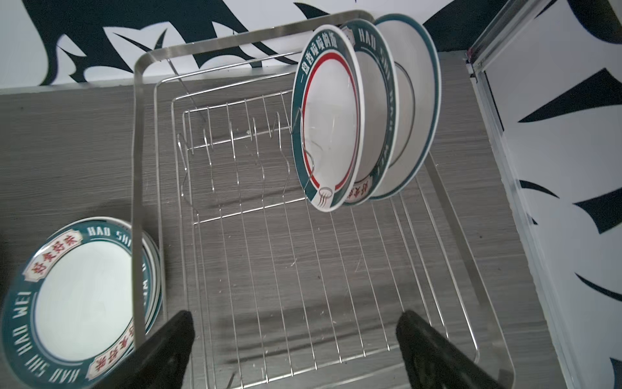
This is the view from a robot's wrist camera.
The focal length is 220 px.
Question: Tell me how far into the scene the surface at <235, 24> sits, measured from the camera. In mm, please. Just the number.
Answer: 353

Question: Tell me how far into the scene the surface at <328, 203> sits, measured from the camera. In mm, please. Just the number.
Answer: 245

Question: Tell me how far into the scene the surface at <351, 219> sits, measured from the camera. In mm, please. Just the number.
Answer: 324

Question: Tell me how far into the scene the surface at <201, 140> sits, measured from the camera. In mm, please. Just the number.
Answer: 364

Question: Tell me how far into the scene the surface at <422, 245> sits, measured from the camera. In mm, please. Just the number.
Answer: 314

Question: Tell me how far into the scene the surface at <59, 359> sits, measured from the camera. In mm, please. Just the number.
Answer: 256

